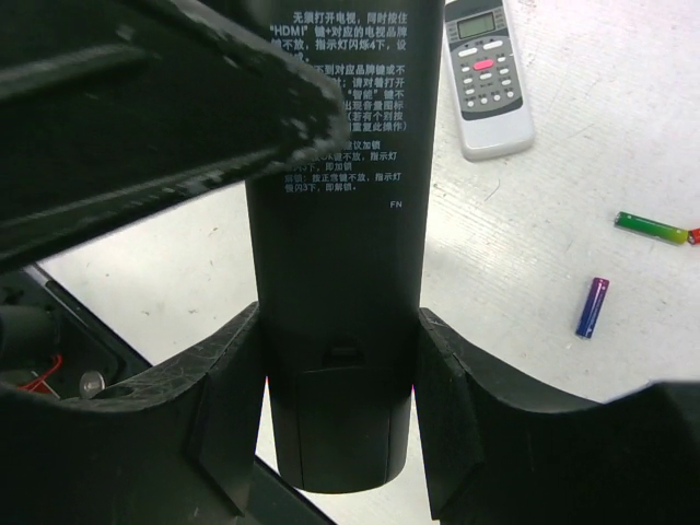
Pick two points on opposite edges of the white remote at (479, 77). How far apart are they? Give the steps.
Actual size ~ 5.2 cm
Edges: (450, 83), (521, 70)
Size in the image = sqrt((521 - 450)**2 + (83 - 70)**2) = 72 px
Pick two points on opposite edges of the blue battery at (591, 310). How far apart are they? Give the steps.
Actual size ~ 4.3 cm
Edges: (583, 337), (602, 279)
Size in the image = sqrt((602 - 583)**2 + (337 - 279)**2) = 61 px
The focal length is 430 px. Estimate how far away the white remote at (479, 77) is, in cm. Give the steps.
Depth = focal length * actual size / size in the image = 430 * 5.2 / 72 = 31.1 cm
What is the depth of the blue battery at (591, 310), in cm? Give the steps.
Depth = focal length * actual size / size in the image = 430 * 4.3 / 61 = 30.3 cm
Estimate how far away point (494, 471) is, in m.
0.068
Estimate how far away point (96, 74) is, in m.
0.065
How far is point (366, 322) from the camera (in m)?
0.115
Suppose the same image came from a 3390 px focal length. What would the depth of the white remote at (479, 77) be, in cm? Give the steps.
Depth = focal length * actual size / size in the image = 3390 * 5.2 / 72 = 244.8 cm
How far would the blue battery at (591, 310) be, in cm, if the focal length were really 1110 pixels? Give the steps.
Depth = focal length * actual size / size in the image = 1110 * 4.3 / 61 = 78.2 cm
